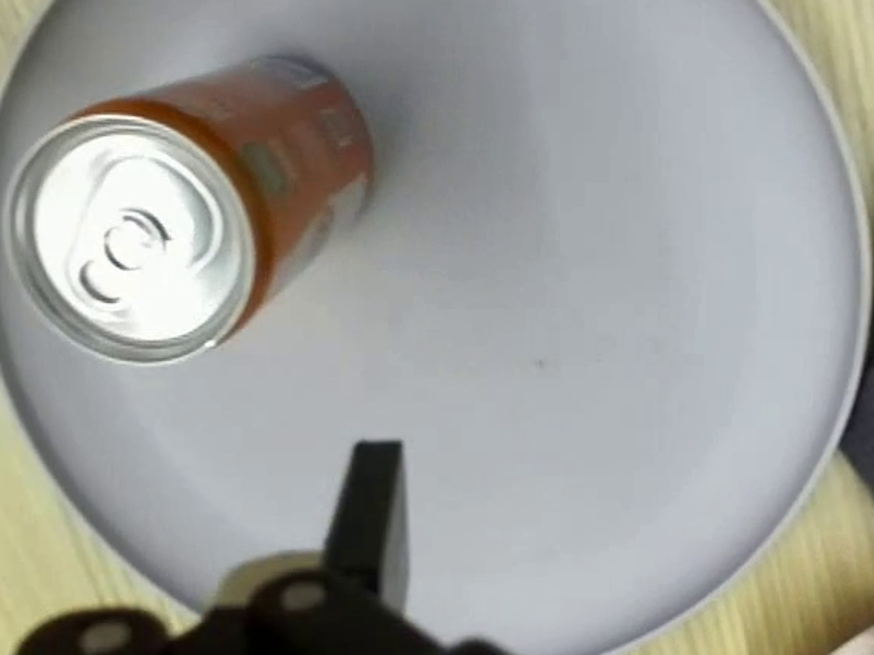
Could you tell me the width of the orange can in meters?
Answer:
Roughly 0.051 m.
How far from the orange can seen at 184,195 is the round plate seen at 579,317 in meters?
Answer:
Roughly 0.142 m.
